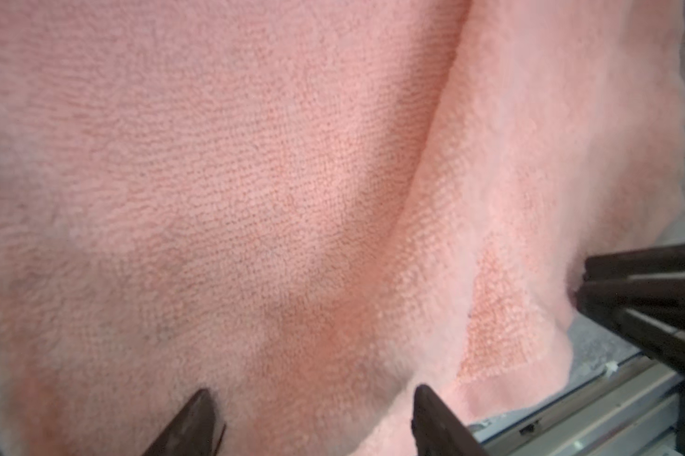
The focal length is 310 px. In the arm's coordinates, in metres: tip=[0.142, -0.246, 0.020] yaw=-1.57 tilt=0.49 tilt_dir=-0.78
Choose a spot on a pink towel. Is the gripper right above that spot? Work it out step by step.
Pink towel: at (272, 170)
Spot straight below the gripper: (301, 391)
Error right in the picture ≈ -0.008 m
Error up in the picture ≈ 0.066 m
Picture right, in the arm's axes = (cos(yaw), sin(yaw)) = (cos(-1.57), sin(-1.57)) = (0.001, -1.000)
Picture up, in the arm's axes = (-sin(yaw), cos(yaw)) = (1.000, 0.001)
Move = error right × picture right + error up × picture up = -0.008 × (0.001, -1.000) + 0.066 × (1.000, 0.001) = (0.066, 0.008) m
New position = tip + move = (0.142, -0.246) + (0.066, 0.008) = (0.208, -0.238) m
Distance to move = √(0.066² + 0.008²) = 0.066 m
Lined up (within 0.02 m)? 0.066 ≥ 0.02, so no
